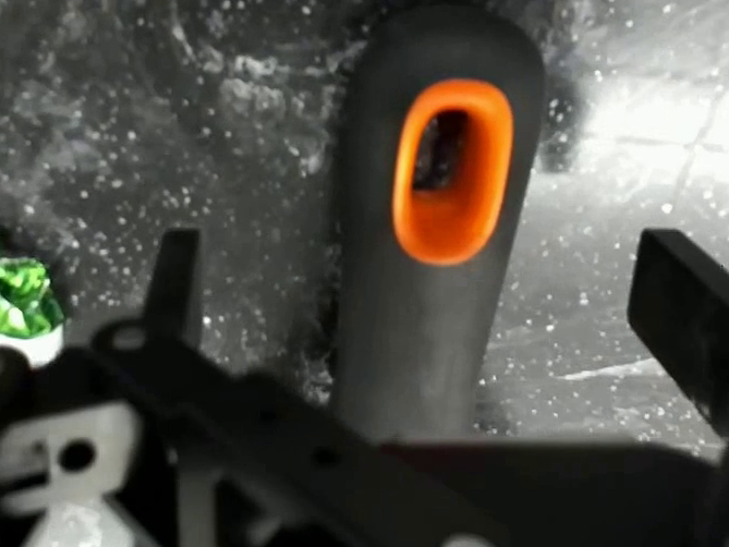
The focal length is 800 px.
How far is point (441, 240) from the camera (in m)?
0.154
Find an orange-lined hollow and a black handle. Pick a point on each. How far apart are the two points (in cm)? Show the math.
Orange-lined hollow: pixel (445, 217), depth: about 15.7 cm
Black handle: pixel (425, 271), depth: about 15.7 cm
Offset in the image plane: about 1.1 cm
Depth offset = 15.7 - 15.7 = 0.0 cm
Distance = sqrt(offset in the image plane^2 + depth offset^2) = sqrt(1.1^2 + 0.0^2) = 1.1 cm
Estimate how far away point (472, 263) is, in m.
0.157
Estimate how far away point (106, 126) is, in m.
0.173
